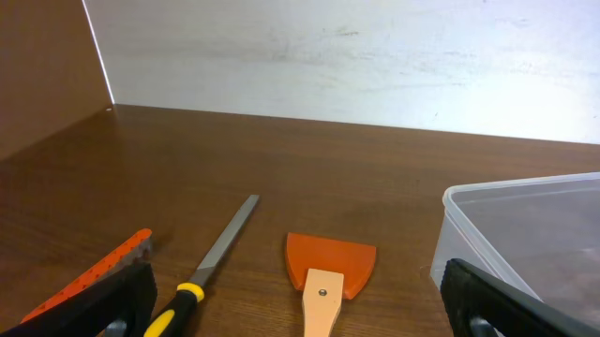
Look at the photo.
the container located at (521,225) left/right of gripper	Right.
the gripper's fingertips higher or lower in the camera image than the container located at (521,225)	Lower.
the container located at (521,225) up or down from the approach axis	Down.
